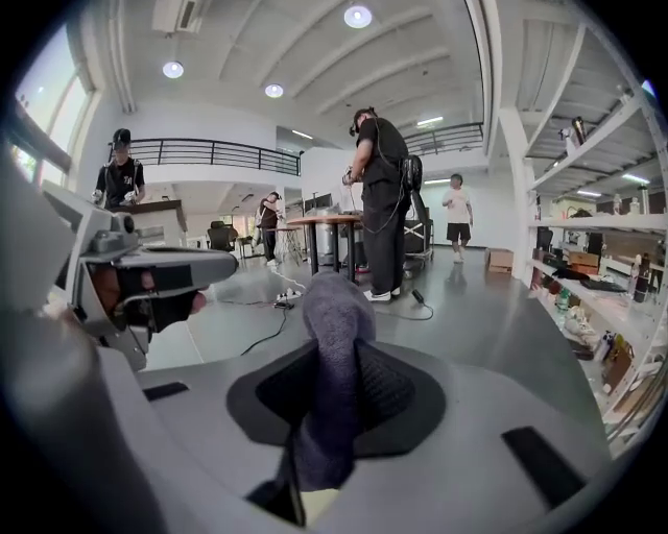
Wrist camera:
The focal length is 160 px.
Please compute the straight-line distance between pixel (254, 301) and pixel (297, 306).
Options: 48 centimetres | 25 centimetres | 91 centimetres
48 centimetres
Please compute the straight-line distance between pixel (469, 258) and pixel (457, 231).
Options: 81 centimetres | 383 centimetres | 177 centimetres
81 centimetres
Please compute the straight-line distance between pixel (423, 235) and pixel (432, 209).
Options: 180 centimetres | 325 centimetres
325 centimetres
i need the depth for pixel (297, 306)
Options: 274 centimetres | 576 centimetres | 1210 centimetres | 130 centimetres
130 centimetres
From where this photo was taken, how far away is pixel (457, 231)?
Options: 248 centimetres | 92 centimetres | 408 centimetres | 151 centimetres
248 centimetres
